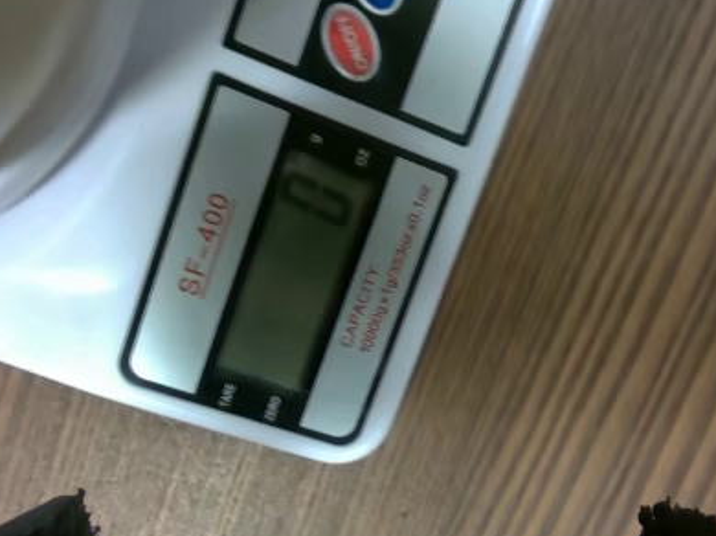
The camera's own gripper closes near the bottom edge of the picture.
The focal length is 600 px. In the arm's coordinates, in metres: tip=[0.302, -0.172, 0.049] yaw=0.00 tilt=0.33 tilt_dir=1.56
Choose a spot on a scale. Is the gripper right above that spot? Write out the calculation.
Scale: pixel (208, 278)
Going straight down, the gripper lands at: (379, 443)
Gap right in the image ≈ -0.037 m
Gap up in the image ≈ 0.039 m
Image right, in the arm's axes = (cos(yaw), sin(yaw)) = (cos(0.00), sin(0.00)) = (1.000, 0.000)
Image up, in the arm's axes = (-sin(yaw), cos(yaw)) = (0.000, 1.000)
Move = gap right × image right + gap up × image up = -0.037 × (1.000, 0.000) + 0.039 × (0.000, 1.000) = (-0.037, 0.039) m
Goal = tip + move = (0.302, -0.172) + (-0.037, 0.039) = (0.265, -0.133) m
Length of the move = √((-0.037)² + 0.039²) = 0.054 m
Lined up (within 0.02 m)? 0.054 ≥ 0.02, so no
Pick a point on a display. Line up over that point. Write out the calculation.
Display: pixel (290, 294)
Going straight down, the gripper lands at: (379, 443)
Gap right in the image ≈ -0.020 m
Gap up in the image ≈ 0.035 m
Image right, in the arm's axes = (cos(yaw), sin(yaw)) = (cos(0.00), sin(0.00)) = (1.000, 0.000)
Image up, in the arm's axes = (-sin(yaw), cos(yaw)) = (0.000, 1.000)
Move = gap right × image right + gap up × image up = -0.020 × (1.000, 0.000) + 0.035 × (0.000, 1.000) = (-0.020, 0.035) m
Goal = tip + move = (0.302, -0.172) + (-0.020, 0.035) = (0.282, -0.137) m
Length of the move = √((-0.020)² + 0.035²) = 0.040 m
Lined up already (within 0.02 m)? 0.040 ≥ 0.02, so no
